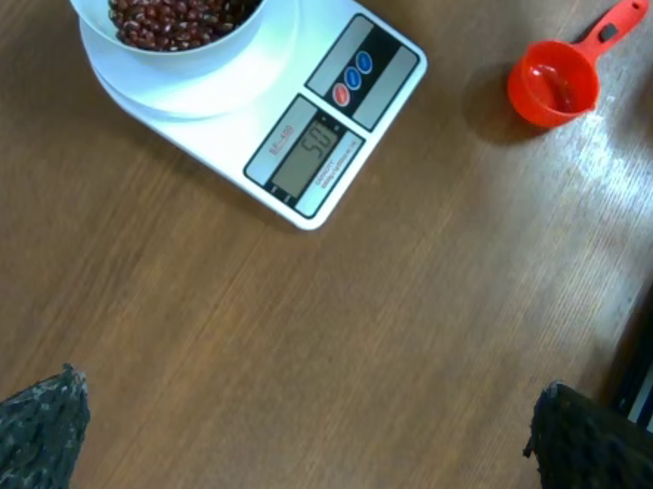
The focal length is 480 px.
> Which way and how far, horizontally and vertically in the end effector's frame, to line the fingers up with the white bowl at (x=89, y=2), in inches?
left: 5.2 in and up: 2.9 in
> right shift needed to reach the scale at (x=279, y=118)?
no
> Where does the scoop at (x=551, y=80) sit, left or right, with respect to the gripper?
right
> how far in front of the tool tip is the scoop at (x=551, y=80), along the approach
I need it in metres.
0.286 m
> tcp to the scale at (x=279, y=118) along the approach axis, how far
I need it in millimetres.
250 mm
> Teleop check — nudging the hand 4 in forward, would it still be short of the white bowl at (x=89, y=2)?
yes
